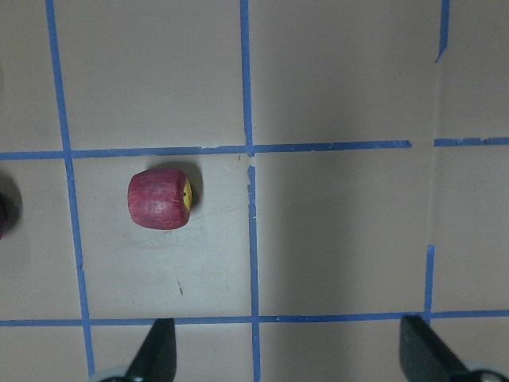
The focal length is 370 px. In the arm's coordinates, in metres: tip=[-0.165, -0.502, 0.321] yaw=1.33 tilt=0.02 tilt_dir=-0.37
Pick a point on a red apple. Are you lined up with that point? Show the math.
Red apple: at (162, 198)
Spot straight below the gripper: (268, 201)
Error right in the image ≈ -0.123 m
Error up in the image ≈ 0.017 m
Image right, in the arm's axes = (cos(yaw), sin(yaw)) = (cos(1.33), sin(1.33)) = (0.238, 0.971)
Image up, in the arm's axes = (-sin(yaw), cos(yaw)) = (-0.971, 0.238)
Move = error right × image right + error up × image up = -0.123 × (0.238, 0.971) + 0.017 × (-0.971, 0.238) = (-0.046, -0.115) m
Target = tip + move = (-0.165, -0.502) + (-0.046, -0.115) = (-0.211, -0.617) m
Length of the move = √((-0.046)² + (-0.115)²) = 0.124 m
Lined up (within 0.02 m)? 0.124 ≥ 0.02, so no
